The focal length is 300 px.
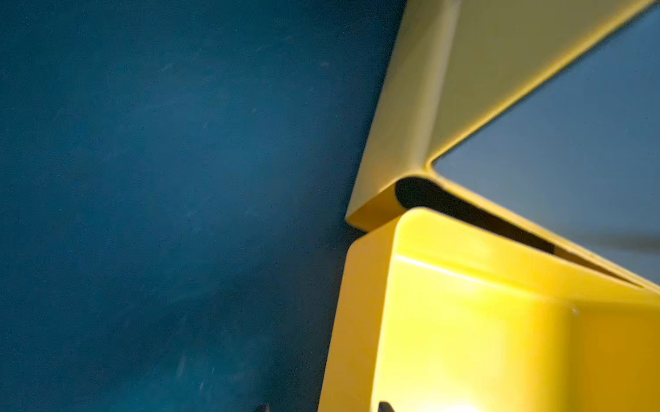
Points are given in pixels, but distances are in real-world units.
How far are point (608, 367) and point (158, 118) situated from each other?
294 mm

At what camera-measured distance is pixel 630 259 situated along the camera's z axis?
0.387 ft

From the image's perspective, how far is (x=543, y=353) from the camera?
7.37 inches

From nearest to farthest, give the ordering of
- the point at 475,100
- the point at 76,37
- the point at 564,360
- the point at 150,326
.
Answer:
the point at 475,100, the point at 150,326, the point at 76,37, the point at 564,360

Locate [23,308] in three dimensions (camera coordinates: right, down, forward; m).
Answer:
(-0.131, 0.041, 0.121)

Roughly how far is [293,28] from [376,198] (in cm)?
12.2

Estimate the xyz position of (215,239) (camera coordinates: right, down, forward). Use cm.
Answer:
(-5.9, 1.7, 15.0)

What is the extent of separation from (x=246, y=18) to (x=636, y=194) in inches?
7.72

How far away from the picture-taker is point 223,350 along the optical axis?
0.138m

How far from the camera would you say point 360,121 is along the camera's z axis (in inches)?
7.52

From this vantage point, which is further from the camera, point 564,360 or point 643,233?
point 564,360

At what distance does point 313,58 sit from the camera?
19.2 centimetres

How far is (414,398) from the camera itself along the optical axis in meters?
0.156

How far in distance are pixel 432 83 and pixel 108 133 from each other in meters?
0.151

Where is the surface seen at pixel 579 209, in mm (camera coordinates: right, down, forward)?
(83, 1, 101)

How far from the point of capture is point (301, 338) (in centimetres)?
14.9

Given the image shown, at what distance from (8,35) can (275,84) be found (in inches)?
4.93

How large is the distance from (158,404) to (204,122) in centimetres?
13.1

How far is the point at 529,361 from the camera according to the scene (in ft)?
0.601

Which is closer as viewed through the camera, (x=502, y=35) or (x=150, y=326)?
(x=502, y=35)

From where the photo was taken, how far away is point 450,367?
16.7cm

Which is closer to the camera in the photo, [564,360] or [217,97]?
[217,97]

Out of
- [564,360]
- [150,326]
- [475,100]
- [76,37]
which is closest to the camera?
[475,100]
